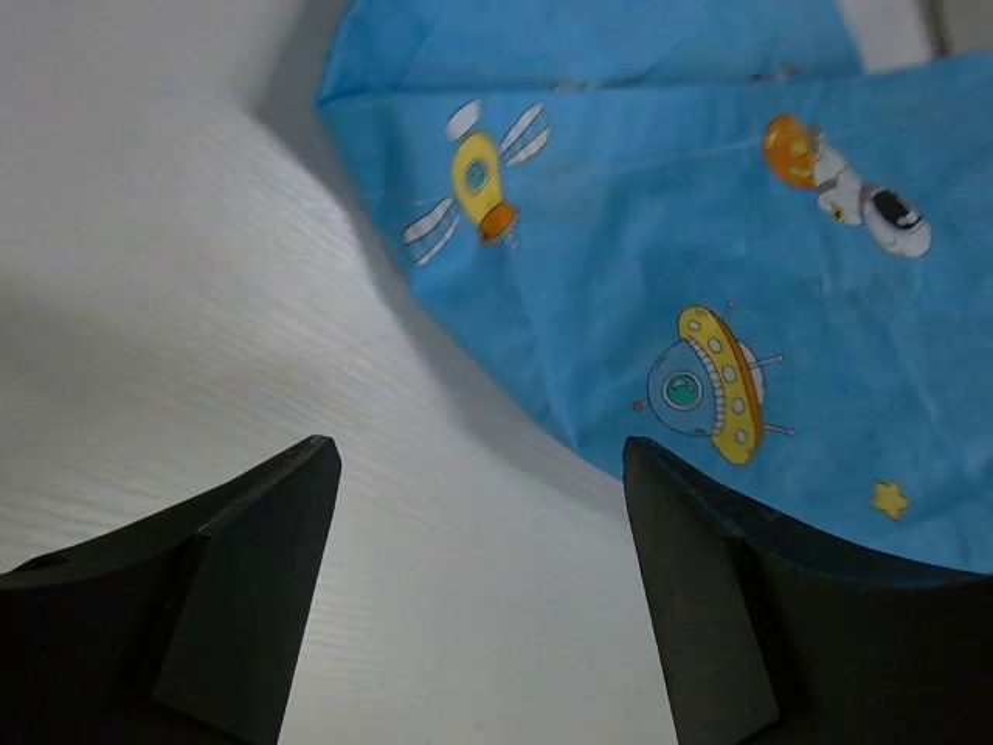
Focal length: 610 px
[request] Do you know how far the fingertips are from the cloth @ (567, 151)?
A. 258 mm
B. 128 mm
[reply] B. 128 mm
